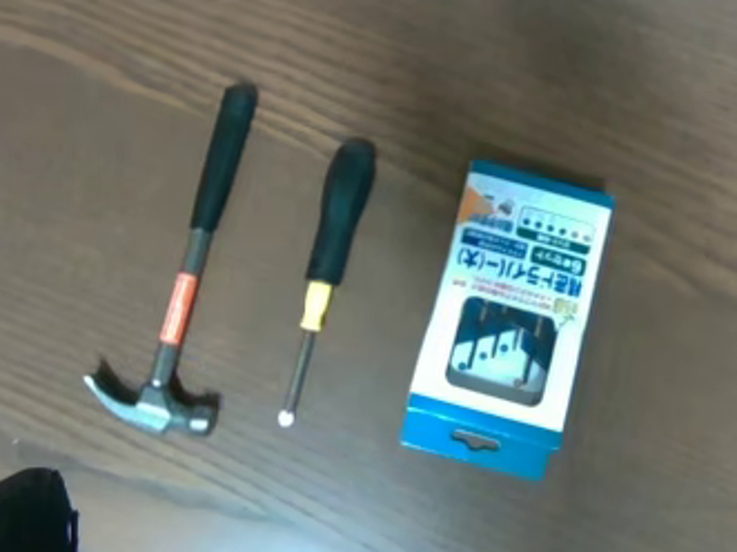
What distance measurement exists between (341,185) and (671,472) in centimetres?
22.5

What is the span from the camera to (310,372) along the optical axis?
0.378m

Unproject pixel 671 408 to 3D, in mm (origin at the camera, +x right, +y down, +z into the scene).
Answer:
(158, 69, 367)

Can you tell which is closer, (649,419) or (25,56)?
(649,419)

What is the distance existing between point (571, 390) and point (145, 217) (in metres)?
0.243

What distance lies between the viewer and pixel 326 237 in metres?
0.375

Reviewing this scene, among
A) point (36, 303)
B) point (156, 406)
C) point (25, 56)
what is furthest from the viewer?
point (25, 56)

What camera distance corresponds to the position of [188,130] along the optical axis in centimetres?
40.4

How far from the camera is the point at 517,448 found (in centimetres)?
36.0

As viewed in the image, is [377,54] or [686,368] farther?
[377,54]

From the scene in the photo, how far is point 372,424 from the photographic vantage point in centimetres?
37.2

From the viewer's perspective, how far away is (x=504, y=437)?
0.360 metres

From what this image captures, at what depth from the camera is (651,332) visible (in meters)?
0.375

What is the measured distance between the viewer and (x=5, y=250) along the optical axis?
395mm

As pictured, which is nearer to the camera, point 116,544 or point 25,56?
point 116,544

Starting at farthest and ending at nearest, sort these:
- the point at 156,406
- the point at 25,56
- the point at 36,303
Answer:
the point at 25,56 → the point at 36,303 → the point at 156,406

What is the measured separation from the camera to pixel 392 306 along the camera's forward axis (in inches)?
15.04

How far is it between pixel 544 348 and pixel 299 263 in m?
0.135

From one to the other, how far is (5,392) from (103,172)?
4.87 inches

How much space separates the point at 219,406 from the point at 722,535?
0.866 ft

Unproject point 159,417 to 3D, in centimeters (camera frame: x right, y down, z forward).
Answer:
(-10.1, 6.9, 36.3)

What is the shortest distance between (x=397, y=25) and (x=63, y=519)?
0.363m

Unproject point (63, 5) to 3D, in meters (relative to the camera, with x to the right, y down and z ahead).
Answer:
(-0.172, -0.154, 0.420)
